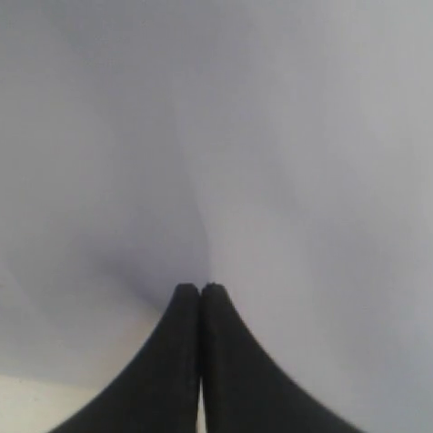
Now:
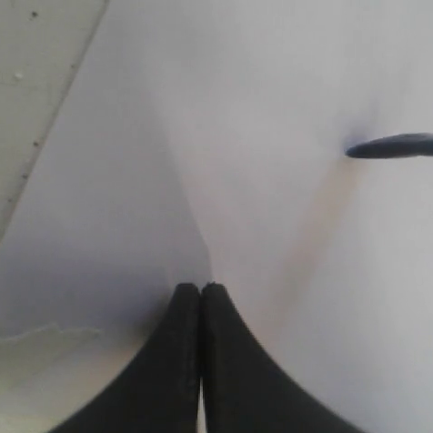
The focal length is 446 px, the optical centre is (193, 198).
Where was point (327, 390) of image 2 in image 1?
[294, 368]
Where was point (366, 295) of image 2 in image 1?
[341, 267]
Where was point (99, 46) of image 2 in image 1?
out of view
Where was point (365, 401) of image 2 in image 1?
[346, 384]
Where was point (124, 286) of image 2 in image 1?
[32, 243]
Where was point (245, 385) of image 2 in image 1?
on the gripper
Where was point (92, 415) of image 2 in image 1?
on the gripper
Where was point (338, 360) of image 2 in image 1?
[308, 336]
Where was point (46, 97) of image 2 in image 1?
out of view
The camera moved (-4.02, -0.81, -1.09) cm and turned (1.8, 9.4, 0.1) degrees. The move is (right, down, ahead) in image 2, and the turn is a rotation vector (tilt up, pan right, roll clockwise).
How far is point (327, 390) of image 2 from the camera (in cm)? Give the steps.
In image 1: (294, 368)
Lens distortion: small
With the camera's turn undone = (294, 368) rotated by (-1.8, -9.4, -0.1) degrees = (220, 380)
Shift in x = 220 - 327 = -107 px
Pixels from centre = 220 - 193 = 27 px
Depth = (focal length * move right - pixels from centre * move ahead) / shift = (446 * (-4.02) - 27 * (-1.09)) / (-107) = (-1792.92 - (-29.43)) / (-107) = -1763.49 / (-107) = 16.5 cm
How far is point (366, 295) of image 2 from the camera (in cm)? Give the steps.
In image 1: (341, 267)
Lens distortion: small
With the camera's turn undone = (341, 267) rotated by (-1.8, -9.4, -0.1) degrees = (264, 278)
Shift in x = 264 - 366 = -102 px
Pixels from centre = 264 - 193 = 71 px
Depth = (focal length * move right - pixels from centre * move ahead) / shift = (446 * (-4.02) - 71 * (-1.09)) / (-102) = (-1792.92 - (-77.39)) / (-102) = -1715.53 / (-102) = 16.8 cm
